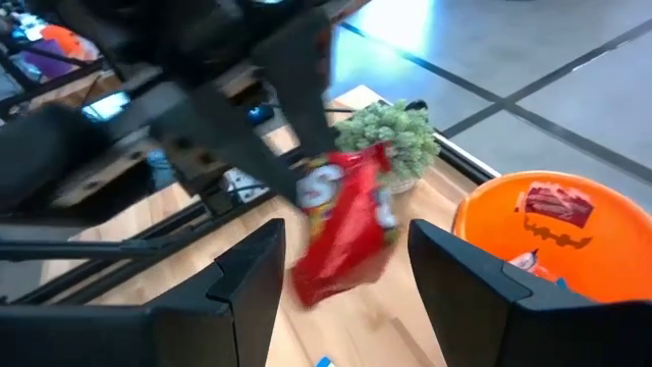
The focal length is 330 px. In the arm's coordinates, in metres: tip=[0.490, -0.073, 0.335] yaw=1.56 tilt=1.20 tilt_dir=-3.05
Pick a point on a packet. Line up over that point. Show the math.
Packet: pixel (341, 237)
Where the gripper would land: (356, 237)
Gap right in the image ≈ -0.003 m
Gap up in the image ≈ -0.009 m
Image right, in the arm's axes = (cos(yaw), sin(yaw)) = (cos(1.56), sin(1.56)) = (0.011, 1.000)
Image up, in the arm's axes = (-sin(yaw), cos(yaw)) = (-1.000, 0.011)
Move = gap right · image right + gap up · image up = -0.003 · (0.011, 1.000) + (-0.009) · (-1.000, 0.011) = (0.009, -0.003) m
Target = tip + move = (0.490, -0.073) + (0.009, -0.003) = (0.499, -0.076) m
Length of the move = √(0.009² + (-0.003)²) = 0.009 m
Lined up to begin with (within 0.02 m)? 0.009 < 0.02, so yes
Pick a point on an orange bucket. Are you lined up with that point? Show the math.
Orange bucket: pixel (545, 229)
Where the gripper would land: (356, 237)
Gap right in the image ≈ 0.182 m
Gap up in the image ≈ 0.177 m
Image right, in the arm's axes = (cos(yaw), sin(yaw)) = (cos(1.56), sin(1.56)) = (0.011, 1.000)
Image up, in the arm's axes = (-sin(yaw), cos(yaw)) = (-1.000, 0.011)
Move = gap right · image right + gap up · image up = 0.182 · (0.011, 1.000) + 0.177 · (-1.000, 0.011) = (-0.175, 0.184) m
Target = tip + move = (0.490, -0.073) + (-0.175, 0.184) = (0.315, 0.111) m
Length of the move = √((-0.175)² + 0.184²) = 0.254 m
Lined up (within 0.02 m)? 0.254 ≥ 0.02, so no
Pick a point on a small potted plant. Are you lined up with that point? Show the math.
Small potted plant: pixel (392, 134)
Where the gripper would land: (356, 237)
Gap right in the image ≈ 0.034 m
Gap up in the image ≈ 0.313 m
Image right, in the arm's axes = (cos(yaw), sin(yaw)) = (cos(1.56), sin(1.56)) = (0.011, 1.000)
Image up, in the arm's axes = (-sin(yaw), cos(yaw)) = (-1.000, 0.011)
Move = gap right · image right + gap up · image up = 0.034 · (0.011, 1.000) + 0.313 · (-1.000, 0.011) = (-0.313, 0.037) m
Target = tip + move = (0.490, -0.073) + (-0.313, 0.037) = (0.177, -0.036) m
Length of the move = √((-0.313)² + 0.037²) = 0.315 m
Lined up (within 0.02 m)? 0.315 ≥ 0.02, so no
